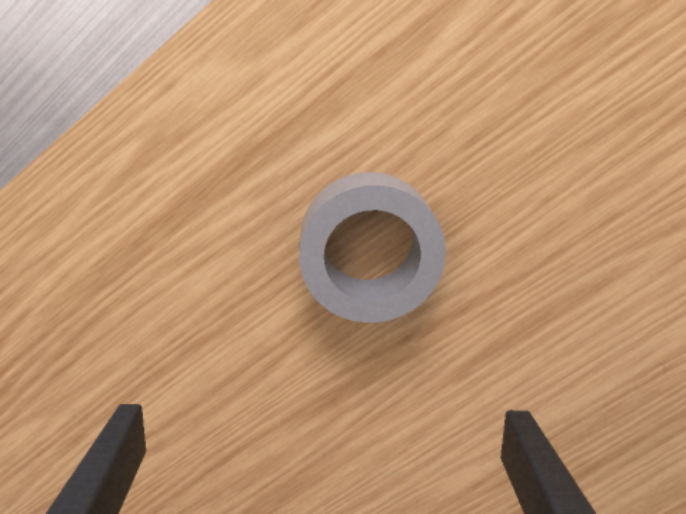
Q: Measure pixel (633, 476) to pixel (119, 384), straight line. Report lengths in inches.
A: 8.4 inches
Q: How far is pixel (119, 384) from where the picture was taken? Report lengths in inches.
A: 9.6 inches
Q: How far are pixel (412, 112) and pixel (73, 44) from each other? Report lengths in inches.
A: 4.5 inches
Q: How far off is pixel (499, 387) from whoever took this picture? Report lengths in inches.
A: 9.9 inches
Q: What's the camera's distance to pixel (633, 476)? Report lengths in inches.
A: 10.6 inches
